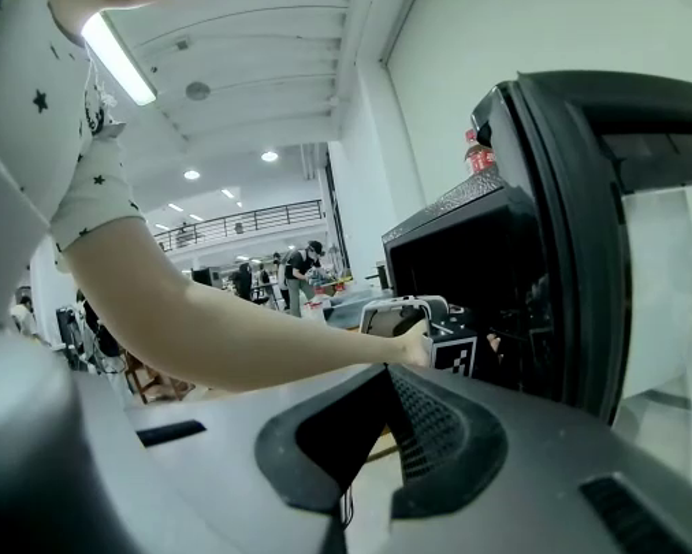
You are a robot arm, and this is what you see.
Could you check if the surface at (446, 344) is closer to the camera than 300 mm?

Yes

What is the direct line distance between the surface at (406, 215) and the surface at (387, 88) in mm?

Estimated: 999 mm.

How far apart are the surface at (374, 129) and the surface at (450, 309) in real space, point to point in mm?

It comes to 1366 mm.

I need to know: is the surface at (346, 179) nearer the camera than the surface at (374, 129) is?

No

